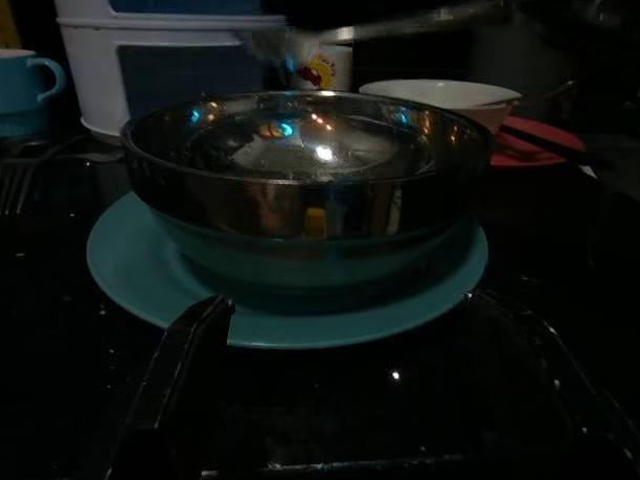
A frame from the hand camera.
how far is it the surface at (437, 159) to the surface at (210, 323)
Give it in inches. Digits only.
6.7
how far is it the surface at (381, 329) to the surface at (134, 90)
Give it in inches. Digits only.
13.8
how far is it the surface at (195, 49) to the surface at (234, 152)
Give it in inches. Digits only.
7.8
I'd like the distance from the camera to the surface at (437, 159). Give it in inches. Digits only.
8.8
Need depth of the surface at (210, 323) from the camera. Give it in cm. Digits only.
9.2
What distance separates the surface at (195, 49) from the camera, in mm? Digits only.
385
